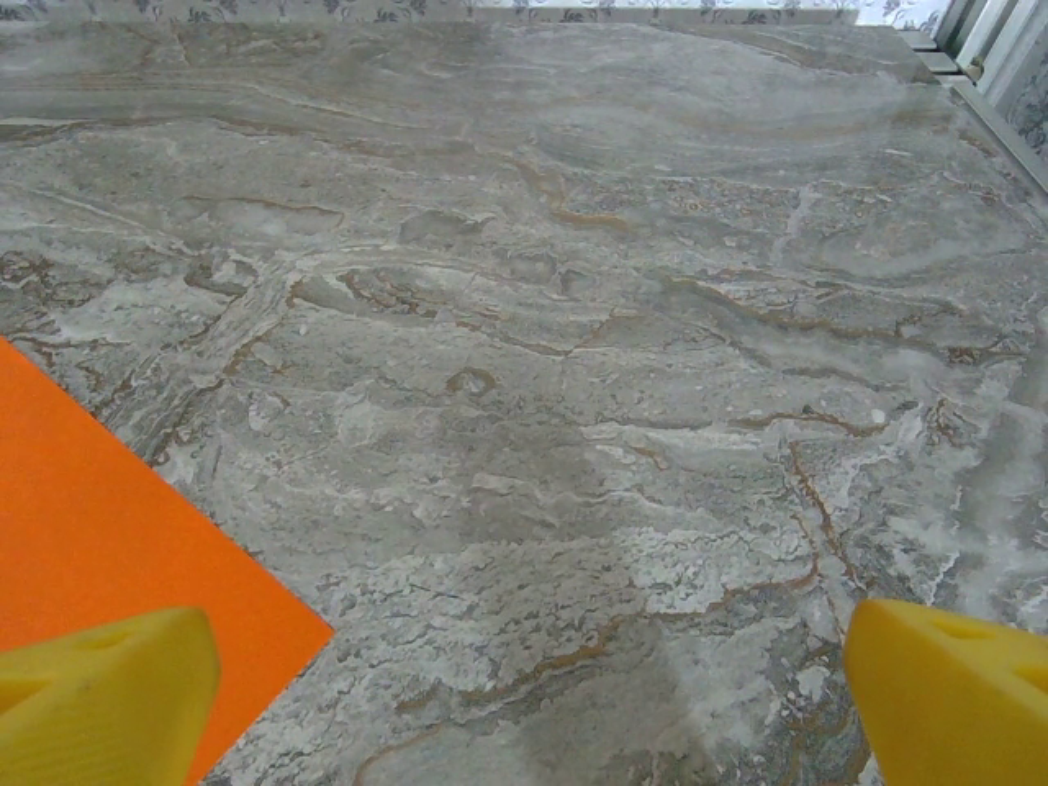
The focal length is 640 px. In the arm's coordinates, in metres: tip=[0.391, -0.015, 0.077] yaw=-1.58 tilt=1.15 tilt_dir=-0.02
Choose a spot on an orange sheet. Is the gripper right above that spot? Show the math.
Orange sheet: pixel (103, 544)
Where the gripper would land: (530, 735)
Error right in the picture ~ -0.110 m
Error up in the picture ~ 0.045 m
Picture right, in the arm's axes = (cos(yaw), sin(yaw)) = (cos(-1.58), sin(-1.58)) = (-0.009, -1.000)
Picture up, in the arm's axes = (-sin(yaw), cos(yaw)) = (1.000, -0.009)
Move = error right * picture right + error up * picture up = -0.110 * (-0.009, -1.000) + 0.045 * (1.000, -0.009) = (0.046, 0.110) m
Target = tip + move = (0.391, -0.015) + (0.046, 0.110) = (0.437, 0.095) m
Length of the move = sqrt(0.046**2 + 0.110**2) = 0.119 m
Lined up (within 0.02 m)? 0.119 >= 0.02, so no
